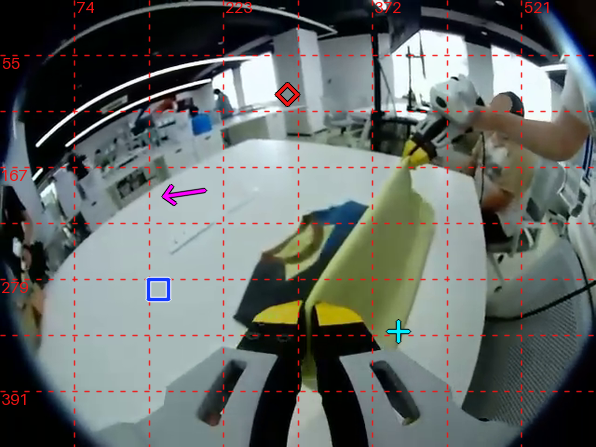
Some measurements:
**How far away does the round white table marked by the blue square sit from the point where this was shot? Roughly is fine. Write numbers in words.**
Two hundred eighty-four millimetres

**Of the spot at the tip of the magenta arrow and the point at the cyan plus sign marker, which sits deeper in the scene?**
The spot at the tip of the magenta arrow

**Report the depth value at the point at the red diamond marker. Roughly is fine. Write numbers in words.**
Three thousand seven hundred forty-four millimetres

